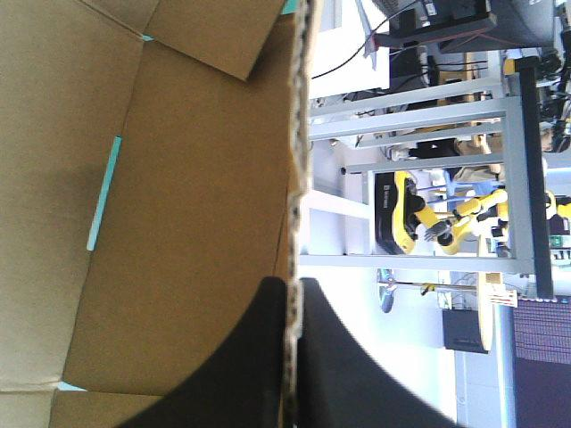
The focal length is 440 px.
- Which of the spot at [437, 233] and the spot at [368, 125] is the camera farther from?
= spot at [437, 233]
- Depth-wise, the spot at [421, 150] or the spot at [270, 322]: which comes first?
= spot at [270, 322]
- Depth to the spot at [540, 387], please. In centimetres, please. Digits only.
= 403
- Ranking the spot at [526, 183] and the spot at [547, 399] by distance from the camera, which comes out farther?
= spot at [547, 399]
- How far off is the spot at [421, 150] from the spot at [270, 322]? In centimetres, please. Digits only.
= 365
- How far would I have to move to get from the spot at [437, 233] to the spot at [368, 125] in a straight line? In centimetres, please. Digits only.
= 173
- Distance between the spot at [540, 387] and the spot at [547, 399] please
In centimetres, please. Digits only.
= 11
